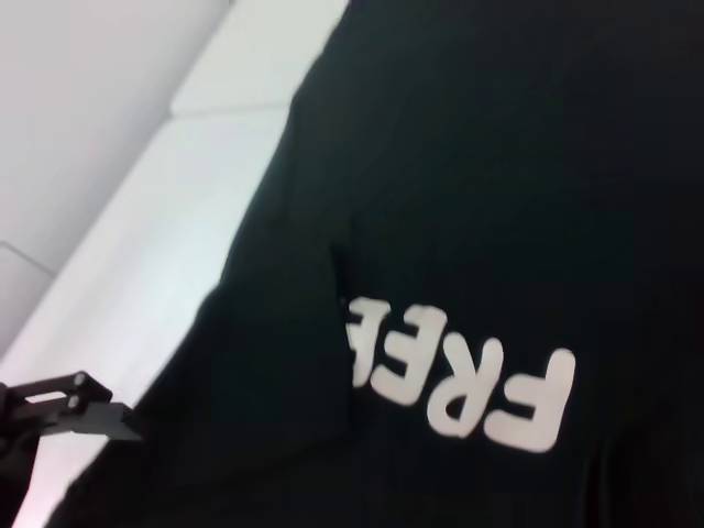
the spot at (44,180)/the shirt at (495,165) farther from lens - The spot at (44,180).
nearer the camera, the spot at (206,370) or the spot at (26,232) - The spot at (206,370).
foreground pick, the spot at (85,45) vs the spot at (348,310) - The spot at (348,310).
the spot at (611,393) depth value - 11.4 inches.
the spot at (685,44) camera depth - 14.5 inches.
